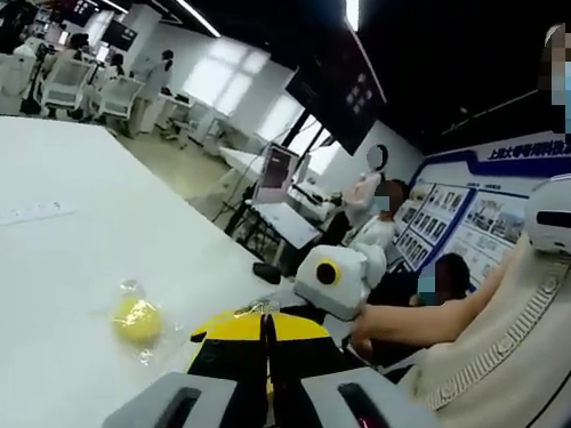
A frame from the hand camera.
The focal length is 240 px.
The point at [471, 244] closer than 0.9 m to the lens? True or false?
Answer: false
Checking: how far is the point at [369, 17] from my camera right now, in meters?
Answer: It's 1.999 m away.
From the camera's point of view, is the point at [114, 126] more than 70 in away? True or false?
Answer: true
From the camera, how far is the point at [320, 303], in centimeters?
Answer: Estimated at 23.7 cm.
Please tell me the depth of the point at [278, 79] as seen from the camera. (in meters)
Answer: Roughly 4.562 m.
